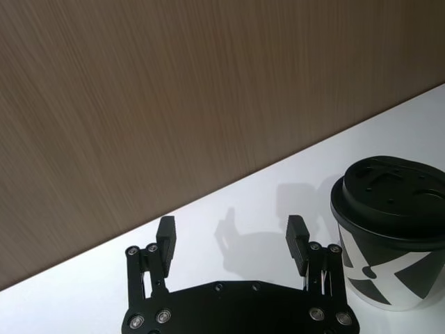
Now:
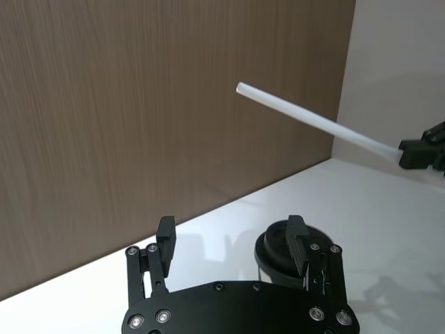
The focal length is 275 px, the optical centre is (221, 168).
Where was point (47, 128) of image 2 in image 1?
[86, 85]
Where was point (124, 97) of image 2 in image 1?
[162, 41]
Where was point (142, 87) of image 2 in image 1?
[182, 27]
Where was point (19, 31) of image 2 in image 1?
out of view
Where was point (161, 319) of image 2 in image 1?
on the gripper
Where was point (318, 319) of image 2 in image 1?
on the gripper
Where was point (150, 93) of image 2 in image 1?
[192, 34]
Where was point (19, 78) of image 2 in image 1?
[49, 32]
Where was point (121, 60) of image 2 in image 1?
out of view
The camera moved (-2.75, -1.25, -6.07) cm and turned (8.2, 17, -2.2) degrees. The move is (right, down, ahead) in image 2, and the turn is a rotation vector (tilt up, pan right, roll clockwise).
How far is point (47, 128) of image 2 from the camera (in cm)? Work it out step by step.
Match in image 1: (86, 85)
Lens distortion: small
Without the rotation = (86, 85) rotated by (-8.2, -17, 2.2) degrees = (-25, 106)
Disparity in x = -25 − 47 = -72 px
Pixels from centre = -25 − 221 = -246 px
Depth = (focal length × move right − pixels from centre × move ahead) ÷ disparity = (275 × (-2.75) − (-246) × (-6.07)) ÷ (-72) = (-756.25 − 1493.22) ÷ (-72) = -2249.47 ÷ (-72) = 31.2 cm
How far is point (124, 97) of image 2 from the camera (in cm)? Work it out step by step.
Match in image 1: (162, 41)
Lens distortion: small
Without the rotation = (162, 41) rotated by (-8.2, -17, 2.2) degrees = (79, 71)
Disparity in x = 79 − 124 = -45 px
Pixels from centre = 79 − 221 = -142 px
Depth = (focal length × move right − pixels from centre × move ahead) ÷ disparity = (275 × (-2.75) − (-142) × (-6.07)) ÷ (-45) = (-756.25 − 861.94) ÷ (-45) = -1618.19 ÷ (-45) = 36.0 cm
